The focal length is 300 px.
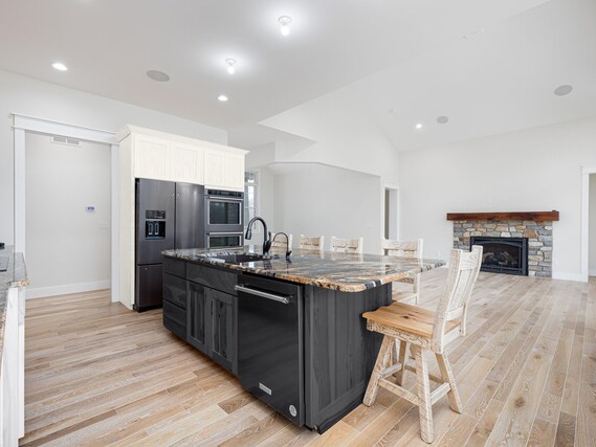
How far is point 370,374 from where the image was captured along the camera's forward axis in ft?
6.42

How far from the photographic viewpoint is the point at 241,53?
293 centimetres

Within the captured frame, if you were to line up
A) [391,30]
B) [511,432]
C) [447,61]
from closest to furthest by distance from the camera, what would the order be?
[511,432] < [391,30] < [447,61]

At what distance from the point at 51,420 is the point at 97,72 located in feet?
10.9

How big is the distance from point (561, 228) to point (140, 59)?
25.6 ft

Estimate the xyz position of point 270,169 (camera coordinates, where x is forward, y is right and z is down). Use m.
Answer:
(8.96, -0.82, -1.63)

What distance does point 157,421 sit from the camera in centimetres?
172

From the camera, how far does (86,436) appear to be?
159 cm

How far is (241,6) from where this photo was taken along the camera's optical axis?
230 cm

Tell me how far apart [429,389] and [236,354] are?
124 centimetres

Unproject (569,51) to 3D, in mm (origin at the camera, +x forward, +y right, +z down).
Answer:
(4810, 4274, -2709)

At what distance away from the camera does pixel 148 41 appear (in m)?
2.72

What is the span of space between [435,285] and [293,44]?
468 cm

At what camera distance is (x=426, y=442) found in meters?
1.59

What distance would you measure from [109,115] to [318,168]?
216 inches

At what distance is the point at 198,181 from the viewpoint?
4.26 meters

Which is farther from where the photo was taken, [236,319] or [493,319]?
[493,319]

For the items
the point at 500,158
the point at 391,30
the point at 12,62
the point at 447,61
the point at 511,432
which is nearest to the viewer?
the point at 511,432

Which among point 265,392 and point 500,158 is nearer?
point 265,392

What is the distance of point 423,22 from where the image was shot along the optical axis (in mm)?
2490

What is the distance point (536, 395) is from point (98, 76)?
497 centimetres

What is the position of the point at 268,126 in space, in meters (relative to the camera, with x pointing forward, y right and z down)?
(5.02, -0.50, -1.64)

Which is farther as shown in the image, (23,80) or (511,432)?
(23,80)
